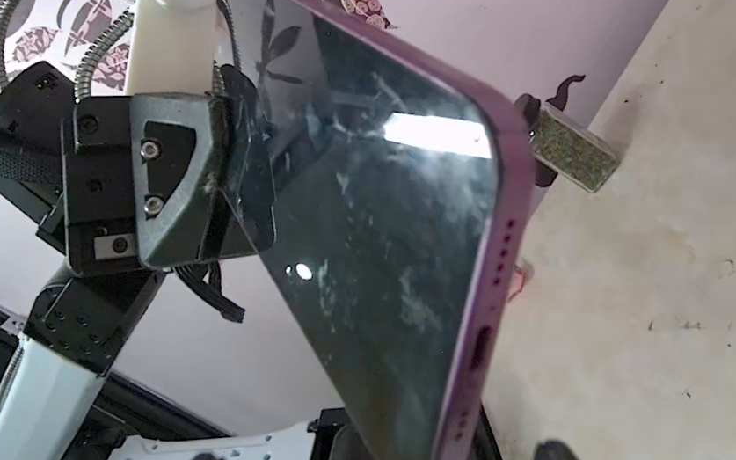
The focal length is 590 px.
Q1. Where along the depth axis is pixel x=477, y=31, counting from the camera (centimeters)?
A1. Around 68.1 centimeters

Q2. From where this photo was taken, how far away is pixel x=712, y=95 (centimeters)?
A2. Around 47.5 centimeters

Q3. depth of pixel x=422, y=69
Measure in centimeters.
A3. Around 9.0 centimeters

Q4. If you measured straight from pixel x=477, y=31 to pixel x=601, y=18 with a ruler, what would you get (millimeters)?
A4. Around 152 millimeters

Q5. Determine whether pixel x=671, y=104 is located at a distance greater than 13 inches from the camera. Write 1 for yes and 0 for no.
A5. 1

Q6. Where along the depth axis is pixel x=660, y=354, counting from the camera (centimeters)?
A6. Around 41.2 centimeters

